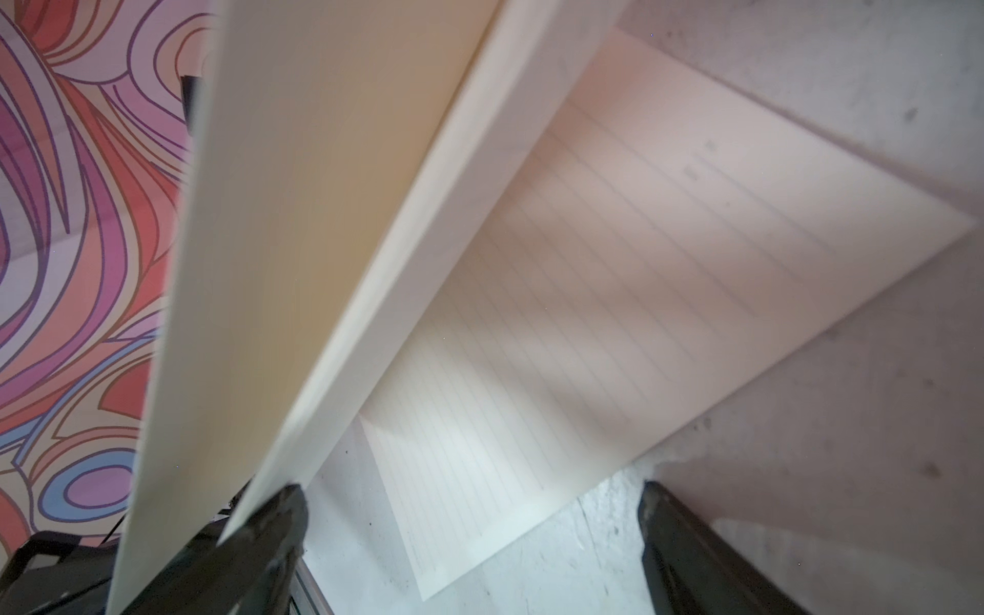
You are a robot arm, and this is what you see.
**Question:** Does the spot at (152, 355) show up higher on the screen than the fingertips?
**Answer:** yes

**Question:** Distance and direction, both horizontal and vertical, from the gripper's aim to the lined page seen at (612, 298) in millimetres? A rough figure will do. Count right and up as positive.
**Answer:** [+41, +43]

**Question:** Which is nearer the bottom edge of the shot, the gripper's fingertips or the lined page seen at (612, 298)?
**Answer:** the gripper's fingertips

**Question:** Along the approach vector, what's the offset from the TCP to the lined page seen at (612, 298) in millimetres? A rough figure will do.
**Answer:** 34

